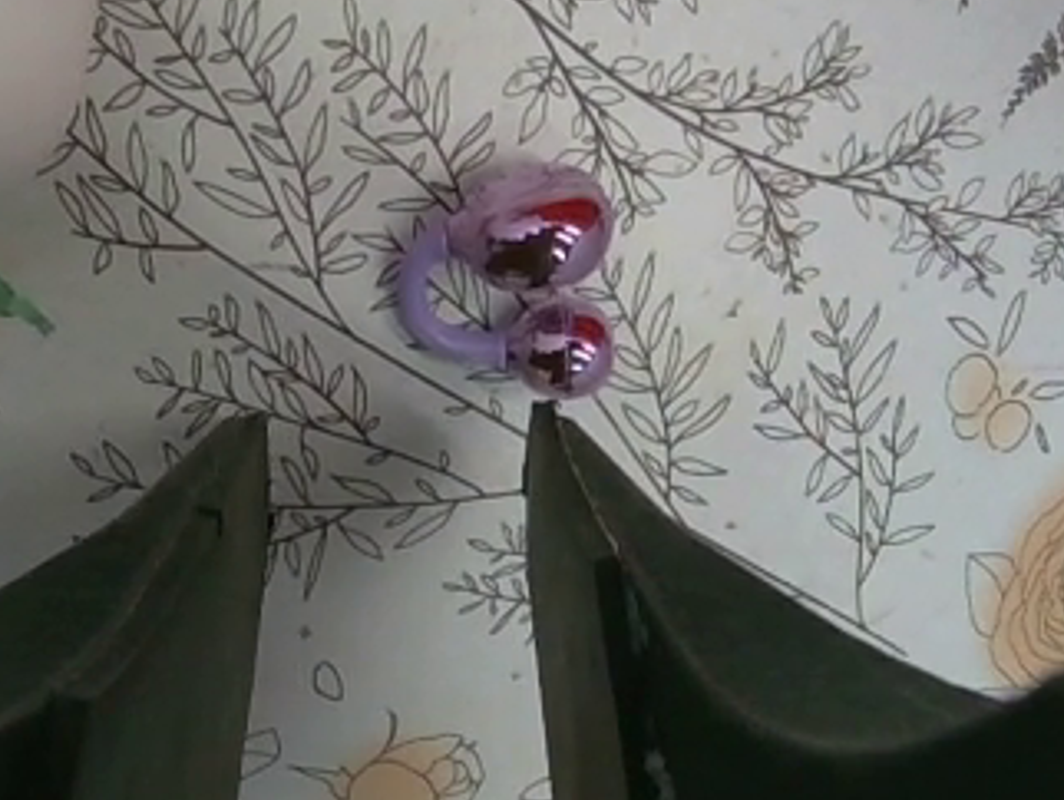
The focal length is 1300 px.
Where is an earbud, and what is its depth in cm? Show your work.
Position in the image: (533, 229)
Edge pixels: (401, 282), (576, 282)
Size in the image = 576 − 401 = 175 px
Real size ≈ 2.1 cm
Distance = focal length × real size ÷ size in the image = 1300 × 2.1 ÷ 175 = 15.6 cm
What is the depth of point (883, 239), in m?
0.177
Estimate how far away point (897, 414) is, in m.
0.186
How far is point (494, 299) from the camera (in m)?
0.162
